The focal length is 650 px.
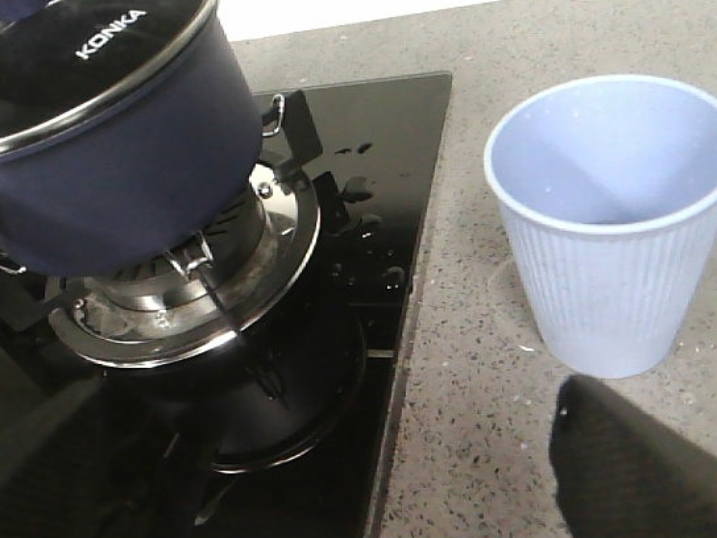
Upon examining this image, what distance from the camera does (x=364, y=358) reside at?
32.3cm

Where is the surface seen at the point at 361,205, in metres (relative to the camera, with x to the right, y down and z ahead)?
(0.002, -0.039, 0.399)

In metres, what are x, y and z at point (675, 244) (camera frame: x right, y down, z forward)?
(0.102, -0.008, 0.216)

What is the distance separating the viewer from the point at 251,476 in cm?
29.3

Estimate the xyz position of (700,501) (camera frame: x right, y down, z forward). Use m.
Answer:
(0.040, 0.027, 0.079)

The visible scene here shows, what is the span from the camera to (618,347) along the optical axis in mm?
267

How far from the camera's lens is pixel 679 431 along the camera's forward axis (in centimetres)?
27.1

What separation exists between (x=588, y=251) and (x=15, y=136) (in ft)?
0.697

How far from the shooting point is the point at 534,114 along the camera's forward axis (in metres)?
0.256

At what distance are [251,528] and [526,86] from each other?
1.061 feet

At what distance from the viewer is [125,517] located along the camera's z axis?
0.957ft

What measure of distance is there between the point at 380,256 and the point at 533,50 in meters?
0.207

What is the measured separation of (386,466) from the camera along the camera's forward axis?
28.7 cm

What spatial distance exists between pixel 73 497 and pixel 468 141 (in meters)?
0.363

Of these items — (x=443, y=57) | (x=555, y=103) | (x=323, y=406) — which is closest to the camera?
(x=555, y=103)

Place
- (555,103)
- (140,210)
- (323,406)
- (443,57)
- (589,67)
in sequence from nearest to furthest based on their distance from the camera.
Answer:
1. (555,103)
2. (140,210)
3. (323,406)
4. (589,67)
5. (443,57)

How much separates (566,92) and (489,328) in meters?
0.121

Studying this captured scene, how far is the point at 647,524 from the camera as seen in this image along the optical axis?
0.088 metres

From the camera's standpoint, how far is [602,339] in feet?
0.862

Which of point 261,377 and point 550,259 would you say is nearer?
point 550,259

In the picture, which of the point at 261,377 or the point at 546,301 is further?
the point at 261,377

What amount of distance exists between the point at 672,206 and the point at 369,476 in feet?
0.546

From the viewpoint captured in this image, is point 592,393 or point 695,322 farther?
point 695,322
